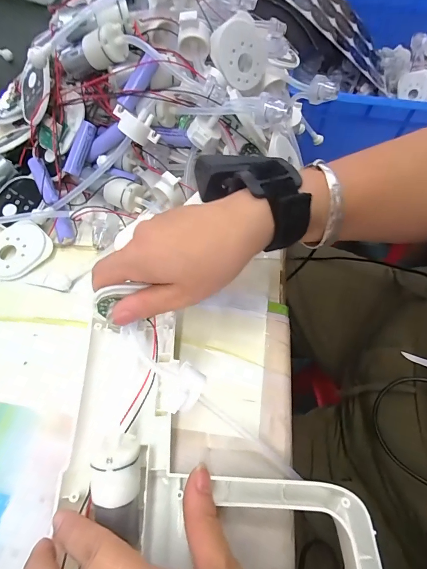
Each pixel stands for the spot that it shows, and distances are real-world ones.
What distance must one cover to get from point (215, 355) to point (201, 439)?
6.0cm

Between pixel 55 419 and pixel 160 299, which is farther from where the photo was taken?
pixel 55 419

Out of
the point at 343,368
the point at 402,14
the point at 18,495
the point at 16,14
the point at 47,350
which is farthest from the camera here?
the point at 402,14

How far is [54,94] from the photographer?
300 millimetres

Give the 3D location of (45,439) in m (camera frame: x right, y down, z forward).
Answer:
(-0.117, 0.108, 0.229)

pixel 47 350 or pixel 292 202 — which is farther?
pixel 47 350

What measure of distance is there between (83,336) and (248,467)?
158 mm

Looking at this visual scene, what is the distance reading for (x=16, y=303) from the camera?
0.910ft

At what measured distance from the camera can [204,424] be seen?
0.23 m

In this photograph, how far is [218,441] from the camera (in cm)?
22.9

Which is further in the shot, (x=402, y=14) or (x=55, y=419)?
(x=402, y=14)

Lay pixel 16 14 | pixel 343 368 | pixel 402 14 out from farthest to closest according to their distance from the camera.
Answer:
pixel 402 14
pixel 16 14
pixel 343 368

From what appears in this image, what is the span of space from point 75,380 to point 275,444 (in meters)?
0.15

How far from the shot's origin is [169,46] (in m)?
0.31

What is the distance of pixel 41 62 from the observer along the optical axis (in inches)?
10.42

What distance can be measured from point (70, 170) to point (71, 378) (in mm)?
184

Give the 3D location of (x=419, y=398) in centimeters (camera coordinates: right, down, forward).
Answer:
(18.0, 10.0, 28.9)

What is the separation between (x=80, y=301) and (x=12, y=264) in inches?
2.75

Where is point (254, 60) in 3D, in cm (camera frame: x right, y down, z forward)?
(3.9, -20.9, 30.9)

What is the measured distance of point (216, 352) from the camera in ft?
0.85

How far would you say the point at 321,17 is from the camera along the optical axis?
1.806 feet

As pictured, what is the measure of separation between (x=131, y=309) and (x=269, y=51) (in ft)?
1.10

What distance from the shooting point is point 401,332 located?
33.3cm
